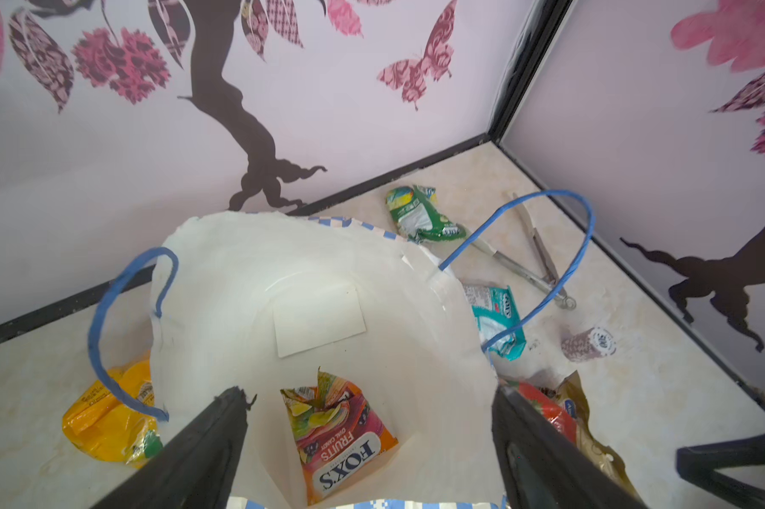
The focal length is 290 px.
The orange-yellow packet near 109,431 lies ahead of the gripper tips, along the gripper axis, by 4.9 in.
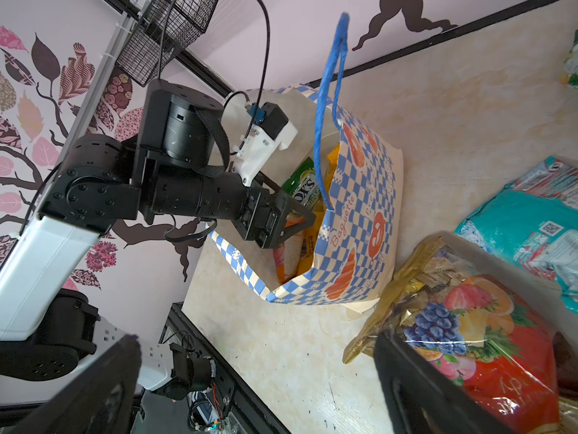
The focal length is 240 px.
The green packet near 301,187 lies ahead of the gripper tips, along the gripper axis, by 16.7 in.
